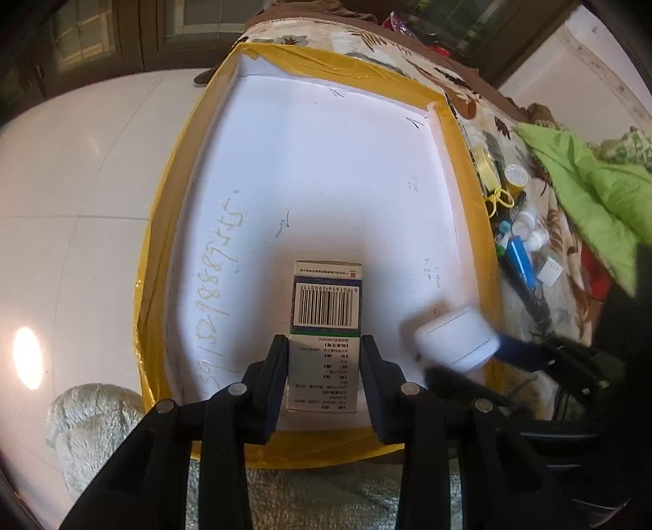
From the look of it, pixel 212,292 is 138 millimetres from the camera.
The actual distance between pixel 290,436 and pixel 204,107 is close to 222 millimetres.
Along the camera's viewing axis, pixel 183,270 is 135 millimetres out.
Between pixel 481,299 and pixel 328,263, the object deeper in the scene is pixel 481,299.
The estimated depth of pixel 519,221 from the camera is 239 millimetres.
